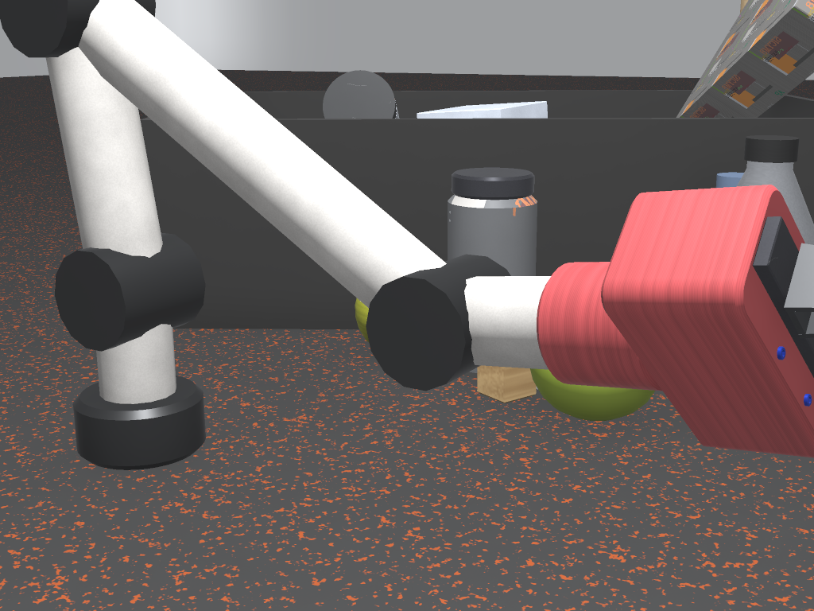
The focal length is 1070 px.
Find which of pixel (772, 309) and pixel (180, 297) lies farther from the camera.
Answer:
pixel (180, 297)
how far away is pixel (191, 435) from the camera in this shot
(in centimetres)
Answer:
approx. 60.9 cm
Report the depth value at pixel (492, 594). (in centimetres)
Answer:
approx. 46.3 cm
Tell me how far into the scene pixel (319, 349) sits, measured from the camera. (in centimetres)
Answer:
approx. 81.9 cm
